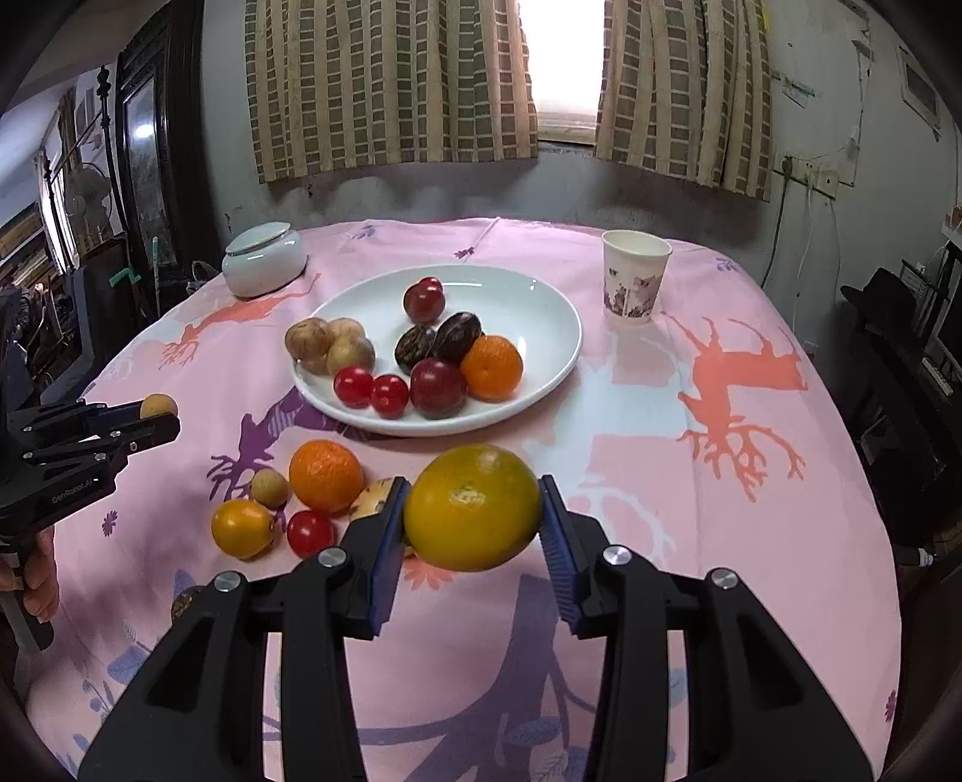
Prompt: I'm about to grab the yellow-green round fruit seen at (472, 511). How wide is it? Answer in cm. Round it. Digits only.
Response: 4

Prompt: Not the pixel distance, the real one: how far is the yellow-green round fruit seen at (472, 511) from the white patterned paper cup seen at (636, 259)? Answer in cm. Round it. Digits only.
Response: 29

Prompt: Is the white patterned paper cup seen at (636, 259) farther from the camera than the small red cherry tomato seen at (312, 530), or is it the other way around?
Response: white patterned paper cup

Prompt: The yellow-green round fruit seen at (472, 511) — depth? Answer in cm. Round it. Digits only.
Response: 10

